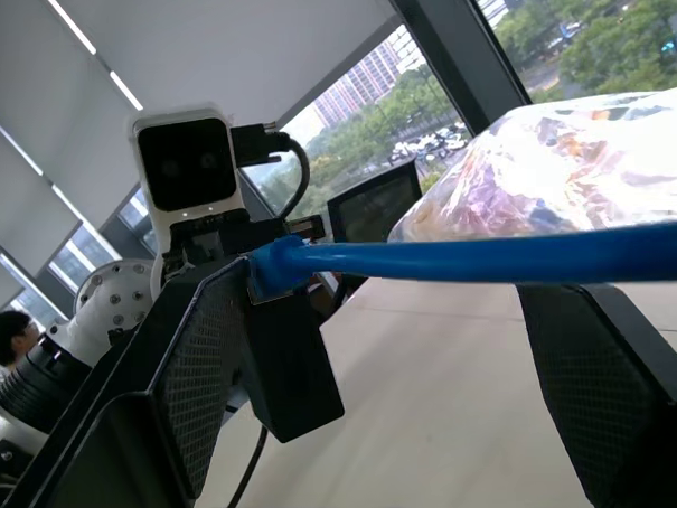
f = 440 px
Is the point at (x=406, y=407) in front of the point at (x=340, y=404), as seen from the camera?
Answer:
no
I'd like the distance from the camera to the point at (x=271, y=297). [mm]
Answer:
106 mm
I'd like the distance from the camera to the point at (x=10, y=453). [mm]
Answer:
234 mm
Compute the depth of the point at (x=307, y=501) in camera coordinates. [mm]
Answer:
351 mm
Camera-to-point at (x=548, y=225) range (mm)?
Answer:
389 mm
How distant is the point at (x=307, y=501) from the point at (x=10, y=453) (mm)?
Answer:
212 mm
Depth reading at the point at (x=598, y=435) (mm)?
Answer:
69 mm
